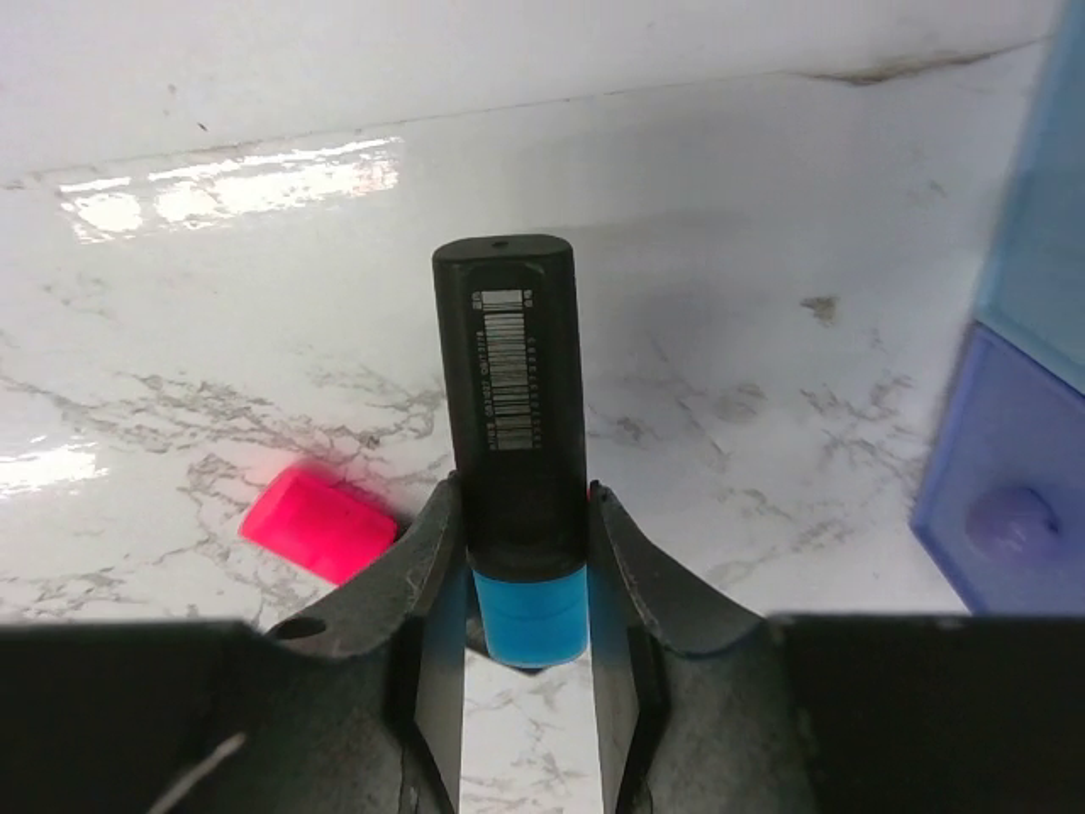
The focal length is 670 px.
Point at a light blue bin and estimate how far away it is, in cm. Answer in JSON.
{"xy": [1043, 221], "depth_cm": 14.6}
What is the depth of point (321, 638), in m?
0.069
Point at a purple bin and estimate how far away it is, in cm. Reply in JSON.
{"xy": [1018, 492], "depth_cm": 15.6}
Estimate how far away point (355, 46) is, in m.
0.126
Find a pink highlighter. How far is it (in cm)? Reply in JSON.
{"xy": [319, 523], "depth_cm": 16.8}
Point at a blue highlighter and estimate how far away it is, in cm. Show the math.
Position in the image: (512, 407)
Edge pixels: (455, 457), (583, 448)
Size in pixels = sqrt((583 - 455)**2 + (457 - 448)**2) = 128 px
True size ~ 2.5 cm
Distance = focal length * true size / size in pixels = 670 * 2.5 / 128 = 13.1 cm
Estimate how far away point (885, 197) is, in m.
0.150
